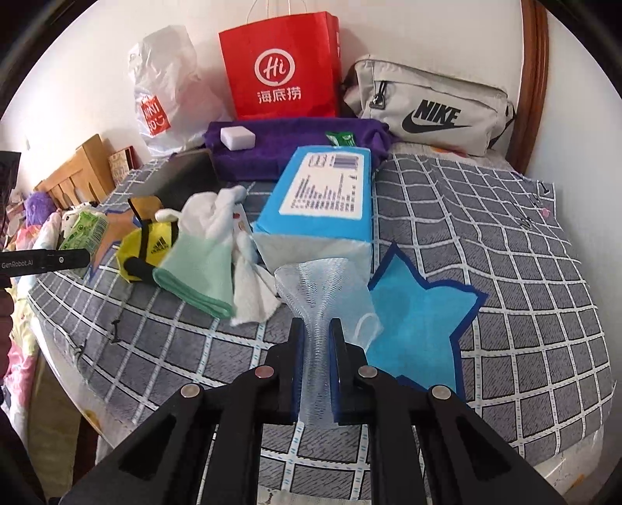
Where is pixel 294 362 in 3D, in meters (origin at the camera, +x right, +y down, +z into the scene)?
(-0.008, 0.035, 0.081)

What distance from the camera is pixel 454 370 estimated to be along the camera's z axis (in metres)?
0.140

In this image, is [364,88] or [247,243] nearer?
[247,243]

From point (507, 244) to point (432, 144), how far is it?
28.3 centimetres

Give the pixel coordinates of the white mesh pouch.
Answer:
(323, 295)

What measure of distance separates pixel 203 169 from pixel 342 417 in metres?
0.336

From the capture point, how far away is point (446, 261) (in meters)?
0.199

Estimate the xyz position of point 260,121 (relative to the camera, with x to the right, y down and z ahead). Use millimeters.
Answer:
(-119, -310, 442)

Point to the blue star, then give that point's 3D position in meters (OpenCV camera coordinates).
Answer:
(420, 323), at (0.080, 0.045, 0.167)

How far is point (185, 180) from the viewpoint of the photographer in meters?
0.262

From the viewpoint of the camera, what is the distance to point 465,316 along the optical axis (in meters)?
0.164

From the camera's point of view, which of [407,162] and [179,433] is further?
[407,162]

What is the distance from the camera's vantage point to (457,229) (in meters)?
0.223

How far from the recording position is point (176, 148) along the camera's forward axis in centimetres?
45.3

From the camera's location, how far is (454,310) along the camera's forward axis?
0.549ft

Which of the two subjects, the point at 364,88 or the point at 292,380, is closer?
the point at 292,380

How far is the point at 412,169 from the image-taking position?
0.322 m

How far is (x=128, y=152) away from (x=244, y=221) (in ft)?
2.772

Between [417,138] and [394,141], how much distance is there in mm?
47
